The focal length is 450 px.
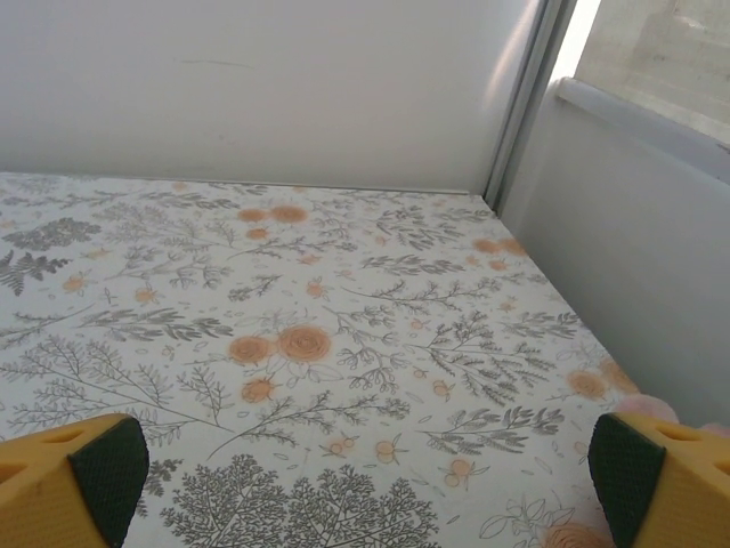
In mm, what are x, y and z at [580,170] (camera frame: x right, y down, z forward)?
(268, -128, 560)

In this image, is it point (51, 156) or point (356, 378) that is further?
point (51, 156)

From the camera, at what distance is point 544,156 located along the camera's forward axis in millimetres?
626

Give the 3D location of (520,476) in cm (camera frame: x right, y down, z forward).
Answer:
(9.6, 12.6, 27.7)

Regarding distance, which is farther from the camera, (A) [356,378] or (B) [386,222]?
(B) [386,222]

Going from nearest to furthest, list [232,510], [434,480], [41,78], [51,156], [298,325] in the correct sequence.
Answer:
[232,510], [434,480], [298,325], [41,78], [51,156]

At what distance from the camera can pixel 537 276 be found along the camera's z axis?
47.3 cm

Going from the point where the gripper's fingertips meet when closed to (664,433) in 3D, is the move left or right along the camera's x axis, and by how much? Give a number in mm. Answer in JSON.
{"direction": "right", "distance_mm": 53}

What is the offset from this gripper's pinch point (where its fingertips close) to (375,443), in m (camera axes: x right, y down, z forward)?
(0.005, 0.073, 0.189)

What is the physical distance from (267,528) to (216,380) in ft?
0.35

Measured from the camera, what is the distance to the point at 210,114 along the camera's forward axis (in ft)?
1.83

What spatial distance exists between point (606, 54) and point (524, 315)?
0.36m

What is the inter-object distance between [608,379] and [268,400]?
26.7 cm

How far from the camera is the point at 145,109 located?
0.54 meters

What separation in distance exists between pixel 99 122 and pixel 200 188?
0.509 feet

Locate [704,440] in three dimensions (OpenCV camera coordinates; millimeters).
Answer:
(58, 29, 77)

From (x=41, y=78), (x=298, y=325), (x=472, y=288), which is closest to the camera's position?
(x=298, y=325)

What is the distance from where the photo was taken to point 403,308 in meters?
0.40

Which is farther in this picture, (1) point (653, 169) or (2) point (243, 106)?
(2) point (243, 106)

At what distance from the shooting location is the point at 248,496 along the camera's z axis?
24.4 cm

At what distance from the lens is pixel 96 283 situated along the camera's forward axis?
1.198 ft

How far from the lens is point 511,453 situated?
29.0cm

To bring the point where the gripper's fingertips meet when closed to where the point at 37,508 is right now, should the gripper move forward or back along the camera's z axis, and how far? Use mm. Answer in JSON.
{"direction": "back", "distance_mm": 28}

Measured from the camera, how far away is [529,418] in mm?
316

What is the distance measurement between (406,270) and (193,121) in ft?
1.10

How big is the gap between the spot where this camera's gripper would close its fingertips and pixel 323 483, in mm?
185

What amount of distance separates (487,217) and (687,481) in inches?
20.71
